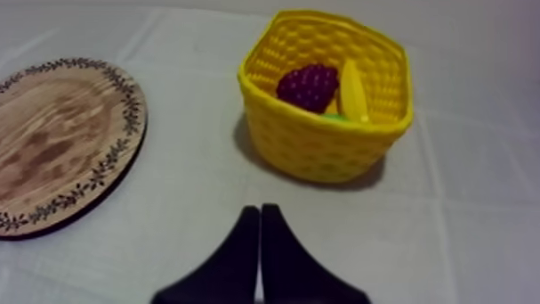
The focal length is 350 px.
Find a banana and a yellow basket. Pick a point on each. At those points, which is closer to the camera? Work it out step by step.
Banana: pixel (355, 89), depth ≈ 44.1 cm
Yellow basket: pixel (320, 143), depth ≈ 31.1 cm
Comparison: 31.1 < 44.1
Closer: yellow basket
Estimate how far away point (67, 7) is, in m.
0.592
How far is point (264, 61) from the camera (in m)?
0.401
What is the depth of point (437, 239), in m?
0.332
